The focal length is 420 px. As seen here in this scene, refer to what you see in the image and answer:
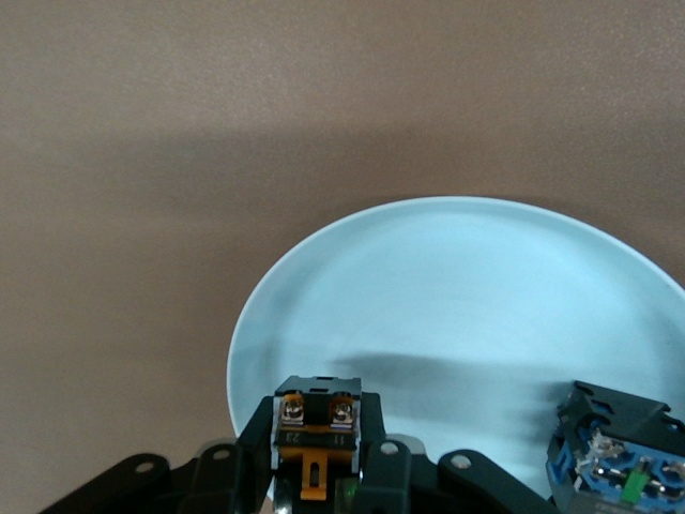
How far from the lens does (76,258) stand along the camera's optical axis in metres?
0.195

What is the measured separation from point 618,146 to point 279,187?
111 millimetres

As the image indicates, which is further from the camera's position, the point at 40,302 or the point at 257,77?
the point at 40,302

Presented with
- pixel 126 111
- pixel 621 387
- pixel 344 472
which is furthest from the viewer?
pixel 126 111

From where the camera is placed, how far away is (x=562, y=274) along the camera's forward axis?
134 millimetres

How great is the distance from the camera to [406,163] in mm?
141

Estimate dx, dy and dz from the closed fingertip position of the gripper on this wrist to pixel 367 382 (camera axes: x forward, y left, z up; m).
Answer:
(0.003, -0.019, 0.013)

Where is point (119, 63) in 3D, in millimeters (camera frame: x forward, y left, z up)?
(157, 86, 75)

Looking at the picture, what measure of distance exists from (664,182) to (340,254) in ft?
0.335

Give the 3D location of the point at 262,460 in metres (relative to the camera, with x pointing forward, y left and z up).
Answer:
(0.129, 0.026, -0.062)

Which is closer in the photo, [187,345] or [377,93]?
[377,93]

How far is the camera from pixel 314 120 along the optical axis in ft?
0.473

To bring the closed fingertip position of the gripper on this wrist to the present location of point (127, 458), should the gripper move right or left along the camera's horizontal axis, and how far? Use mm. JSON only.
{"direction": "left", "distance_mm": 49}

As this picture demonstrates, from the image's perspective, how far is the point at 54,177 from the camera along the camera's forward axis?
182 millimetres

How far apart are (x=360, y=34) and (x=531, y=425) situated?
0.151 metres

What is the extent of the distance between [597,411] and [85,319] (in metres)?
0.226

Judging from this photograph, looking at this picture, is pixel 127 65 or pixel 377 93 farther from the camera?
pixel 127 65

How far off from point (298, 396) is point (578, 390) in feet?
0.319

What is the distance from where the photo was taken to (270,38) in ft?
0.456

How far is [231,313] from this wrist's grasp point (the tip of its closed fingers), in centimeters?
5.8

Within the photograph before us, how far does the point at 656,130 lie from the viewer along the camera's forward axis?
11.9cm

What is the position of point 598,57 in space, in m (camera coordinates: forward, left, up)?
(0.117, -0.072, 0.058)

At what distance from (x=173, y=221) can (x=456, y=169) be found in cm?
11.5

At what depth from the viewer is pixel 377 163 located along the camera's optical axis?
14.3cm

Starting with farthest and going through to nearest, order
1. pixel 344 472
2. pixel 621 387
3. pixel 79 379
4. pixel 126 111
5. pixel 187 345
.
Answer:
1. pixel 79 379
2. pixel 187 345
3. pixel 126 111
4. pixel 621 387
5. pixel 344 472

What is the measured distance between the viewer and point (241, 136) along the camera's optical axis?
153 mm

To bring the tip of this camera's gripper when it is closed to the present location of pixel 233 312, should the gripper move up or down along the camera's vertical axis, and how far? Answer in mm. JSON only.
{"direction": "up", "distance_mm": 40}
